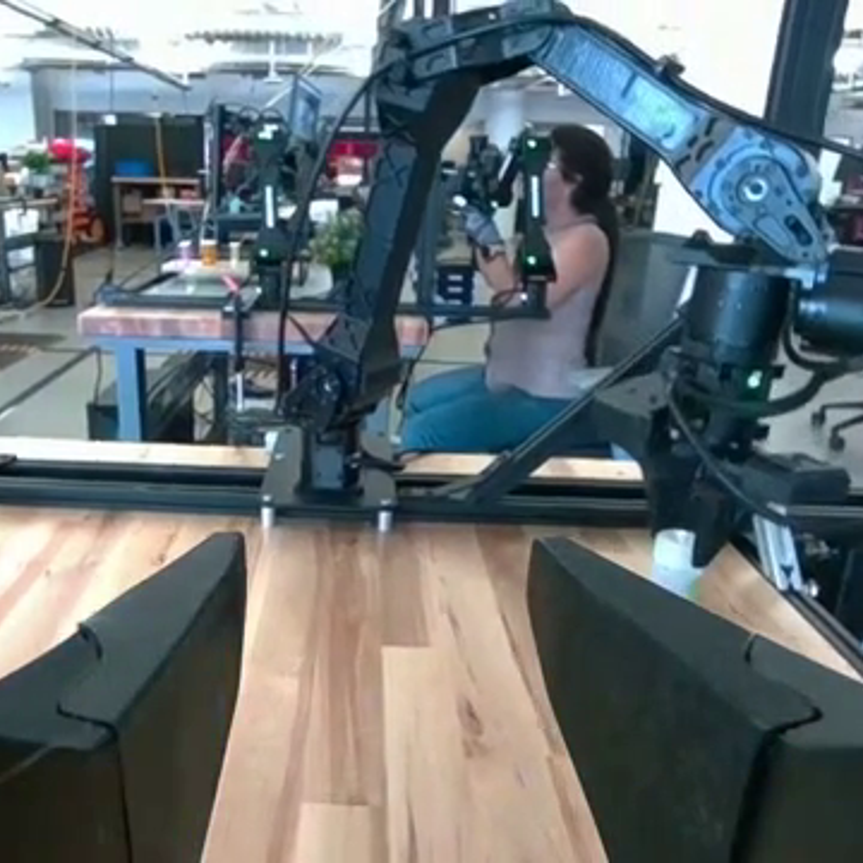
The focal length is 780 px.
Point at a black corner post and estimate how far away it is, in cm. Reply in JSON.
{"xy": [792, 82], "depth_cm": 58.3}
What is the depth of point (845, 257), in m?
0.461
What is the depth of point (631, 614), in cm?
8.0
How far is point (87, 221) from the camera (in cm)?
501.2
